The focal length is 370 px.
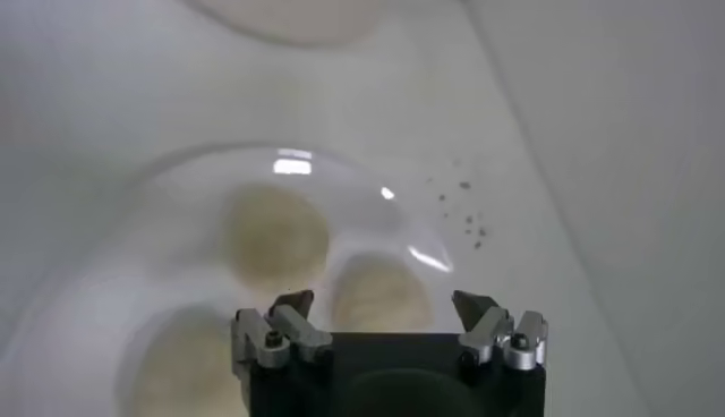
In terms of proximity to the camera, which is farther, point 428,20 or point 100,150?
point 428,20

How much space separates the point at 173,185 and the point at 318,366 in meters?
0.180

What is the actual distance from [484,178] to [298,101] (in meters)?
0.212

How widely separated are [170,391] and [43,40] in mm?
265

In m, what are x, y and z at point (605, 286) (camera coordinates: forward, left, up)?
(0.453, -0.294, -0.093)

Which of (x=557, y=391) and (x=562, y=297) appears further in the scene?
(x=562, y=297)

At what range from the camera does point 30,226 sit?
23.3 centimetres

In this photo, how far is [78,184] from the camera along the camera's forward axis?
9.85 inches

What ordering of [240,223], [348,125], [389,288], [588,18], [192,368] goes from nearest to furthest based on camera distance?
[192,368] < [240,223] < [389,288] < [348,125] < [588,18]

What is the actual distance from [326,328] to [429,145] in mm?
210

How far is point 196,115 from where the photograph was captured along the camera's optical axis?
29.7 cm

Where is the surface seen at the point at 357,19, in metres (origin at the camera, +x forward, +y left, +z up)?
(0.398, 0.010, 0.205)

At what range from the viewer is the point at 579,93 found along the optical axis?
462mm

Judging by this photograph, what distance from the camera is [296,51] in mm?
354

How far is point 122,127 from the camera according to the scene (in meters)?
0.273

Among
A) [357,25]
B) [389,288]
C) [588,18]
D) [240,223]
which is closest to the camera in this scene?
[240,223]

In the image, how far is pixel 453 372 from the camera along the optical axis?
14.2 cm

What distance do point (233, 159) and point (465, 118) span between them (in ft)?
0.855

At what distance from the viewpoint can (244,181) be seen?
0.284 metres

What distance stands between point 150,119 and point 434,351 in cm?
26.6

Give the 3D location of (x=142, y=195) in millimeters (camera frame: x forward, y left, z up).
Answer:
(245, 149, 10)

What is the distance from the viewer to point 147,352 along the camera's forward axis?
23.3cm

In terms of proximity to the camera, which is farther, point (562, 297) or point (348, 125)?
point (562, 297)
